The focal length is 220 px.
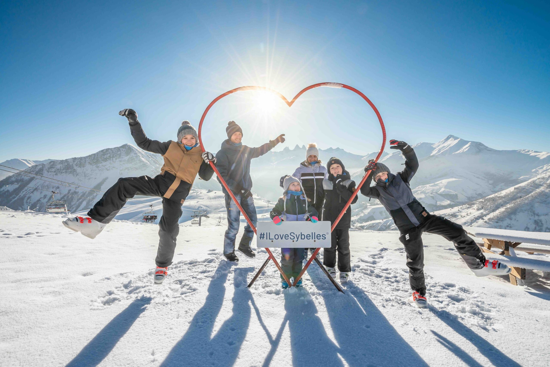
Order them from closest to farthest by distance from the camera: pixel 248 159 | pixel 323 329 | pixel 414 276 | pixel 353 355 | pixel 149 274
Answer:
1. pixel 353 355
2. pixel 323 329
3. pixel 414 276
4. pixel 149 274
5. pixel 248 159

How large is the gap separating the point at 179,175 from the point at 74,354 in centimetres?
212

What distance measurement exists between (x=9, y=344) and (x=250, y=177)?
3620 millimetres

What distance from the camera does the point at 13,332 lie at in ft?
6.17

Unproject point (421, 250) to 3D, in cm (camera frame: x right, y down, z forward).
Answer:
(194, 90, 296)

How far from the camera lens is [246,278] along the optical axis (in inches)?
134

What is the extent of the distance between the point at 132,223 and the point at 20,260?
745cm

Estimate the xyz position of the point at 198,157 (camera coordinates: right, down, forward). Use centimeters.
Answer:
(-121, -40, 353)

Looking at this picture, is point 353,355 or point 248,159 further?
point 248,159

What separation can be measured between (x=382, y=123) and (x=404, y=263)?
271cm

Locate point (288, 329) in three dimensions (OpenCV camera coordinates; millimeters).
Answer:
(128, 1393, 2133)

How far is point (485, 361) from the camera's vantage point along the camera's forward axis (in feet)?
5.83

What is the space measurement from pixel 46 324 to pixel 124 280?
1101 mm

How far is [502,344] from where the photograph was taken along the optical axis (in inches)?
77.7

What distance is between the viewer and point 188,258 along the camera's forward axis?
14.0ft

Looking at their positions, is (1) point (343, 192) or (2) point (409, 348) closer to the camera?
(2) point (409, 348)

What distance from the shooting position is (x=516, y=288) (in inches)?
128

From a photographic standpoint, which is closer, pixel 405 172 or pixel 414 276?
pixel 414 276

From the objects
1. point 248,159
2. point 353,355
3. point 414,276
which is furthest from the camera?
point 248,159

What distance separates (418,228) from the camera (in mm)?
3027

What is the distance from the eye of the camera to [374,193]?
11.6 feet

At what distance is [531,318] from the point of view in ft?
7.84

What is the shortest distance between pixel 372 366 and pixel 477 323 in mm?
1438
